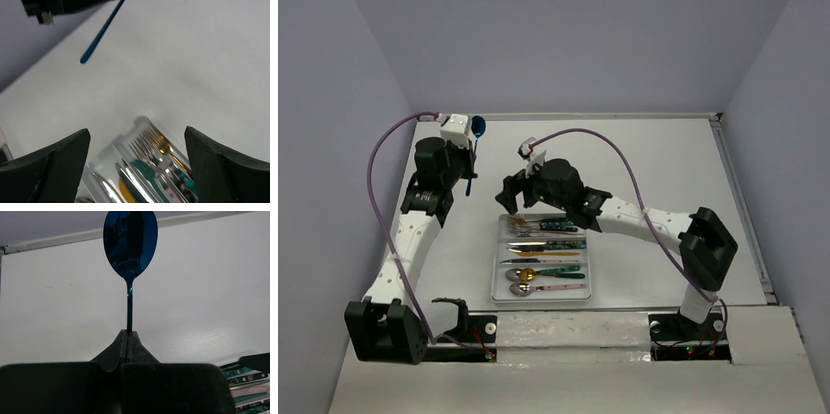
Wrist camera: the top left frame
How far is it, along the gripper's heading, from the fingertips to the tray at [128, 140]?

9.2 centimeters.

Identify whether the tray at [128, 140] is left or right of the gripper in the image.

Left.

